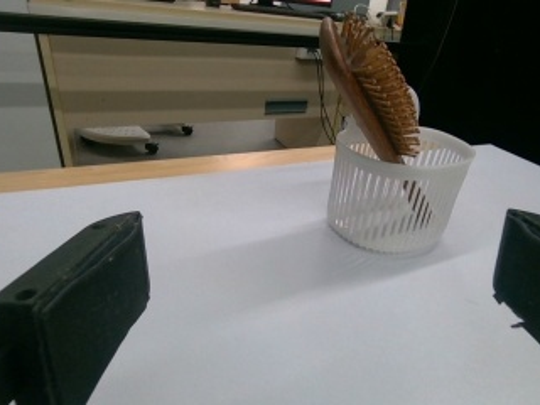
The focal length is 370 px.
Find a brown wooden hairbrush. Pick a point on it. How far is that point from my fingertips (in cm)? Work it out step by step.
Where the fingertips would meet: pixel (313, 226), depth ≈ 11.4 cm
Brown wooden hairbrush: pixel (360, 63), depth ≈ 24.6 cm
Forward = object depth − fingertip depth = 24.6 − 11.4 = 13.2 cm
Right of the fingertips ≈ 4.3 cm
Down from the fingertips ≈ -10.1 cm
Total distance = √(forward² + right² + down²) = √(13.2² + 4.3² + (-10.1)²) = 17.2 cm
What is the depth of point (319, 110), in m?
1.731
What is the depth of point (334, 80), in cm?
24.8
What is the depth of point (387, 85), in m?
0.258
